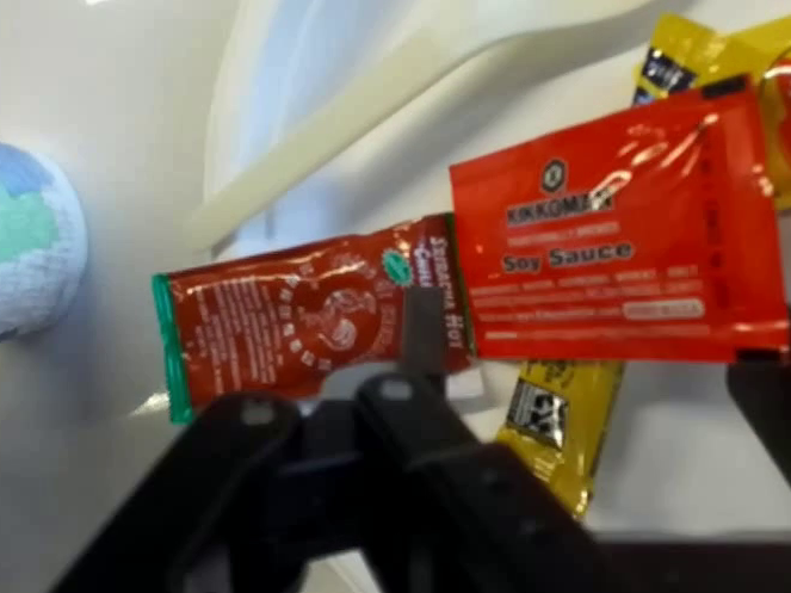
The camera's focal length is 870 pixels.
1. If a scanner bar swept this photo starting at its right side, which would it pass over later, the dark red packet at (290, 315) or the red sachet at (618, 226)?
the dark red packet
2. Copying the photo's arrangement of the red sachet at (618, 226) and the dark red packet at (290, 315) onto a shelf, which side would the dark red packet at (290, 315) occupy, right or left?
left
